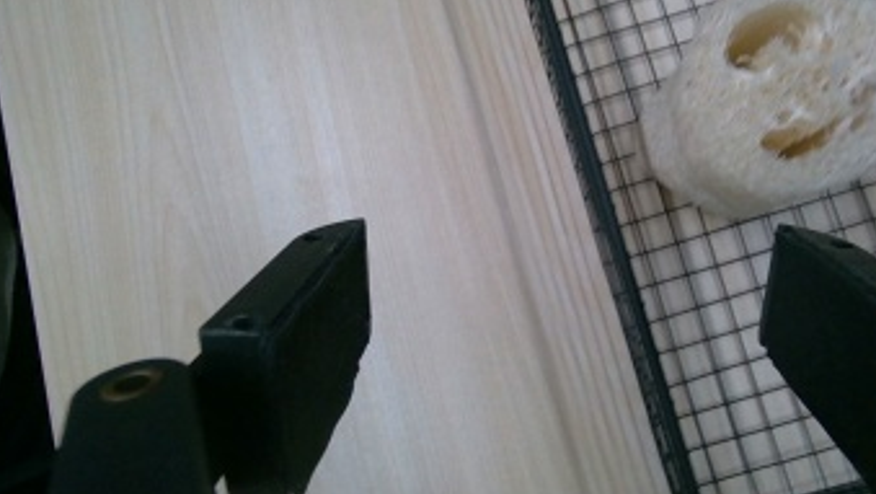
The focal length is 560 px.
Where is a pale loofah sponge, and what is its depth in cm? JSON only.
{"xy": [779, 112], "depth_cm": 15.1}
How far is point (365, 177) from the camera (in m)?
0.240
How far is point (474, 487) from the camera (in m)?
0.220
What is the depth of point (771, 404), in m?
0.216
